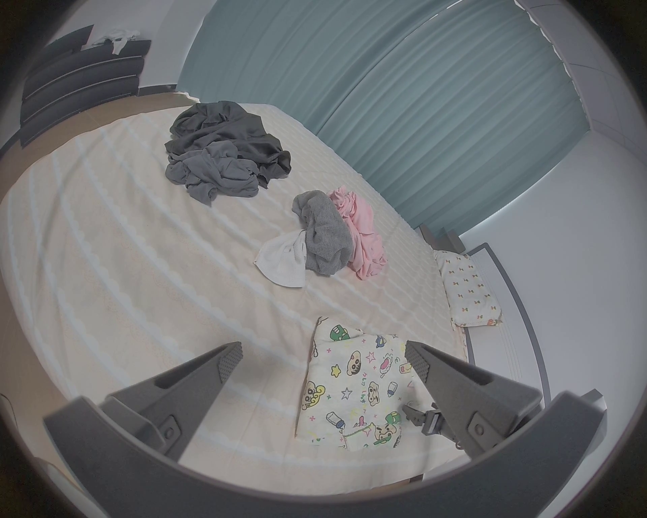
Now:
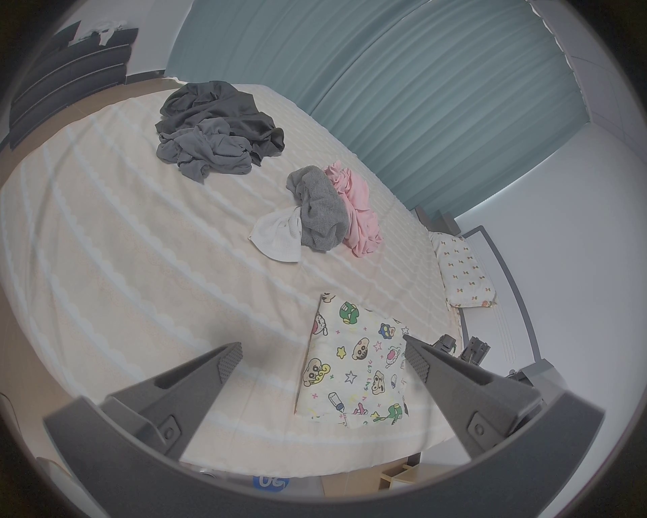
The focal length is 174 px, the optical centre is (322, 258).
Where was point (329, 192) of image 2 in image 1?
[334, 217]
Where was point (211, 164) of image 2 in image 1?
[218, 187]
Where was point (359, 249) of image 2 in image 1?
[363, 272]
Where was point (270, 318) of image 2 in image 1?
[273, 343]
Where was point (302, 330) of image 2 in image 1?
[304, 355]
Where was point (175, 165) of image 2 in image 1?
[183, 186]
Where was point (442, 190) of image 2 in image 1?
[446, 208]
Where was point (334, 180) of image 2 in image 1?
[339, 205]
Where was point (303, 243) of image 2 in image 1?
[308, 267]
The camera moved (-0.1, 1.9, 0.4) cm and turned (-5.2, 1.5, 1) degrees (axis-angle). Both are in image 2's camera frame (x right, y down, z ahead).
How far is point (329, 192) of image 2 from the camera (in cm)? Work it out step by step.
Match in image 1: (334, 217)
Lens distortion: small
Without the rotation = (334, 217) rotated by (5.2, -1.5, -1) degrees = (329, 200)
Parallax in y = 200 − 192 = 8 px, too small to triangulate
Estimated depth ≈ 35.0 cm
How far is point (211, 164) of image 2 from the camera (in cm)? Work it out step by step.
Match in image 1: (218, 187)
Lens distortion: too large to triangulate
Estimated depth ≈ 29.7 cm
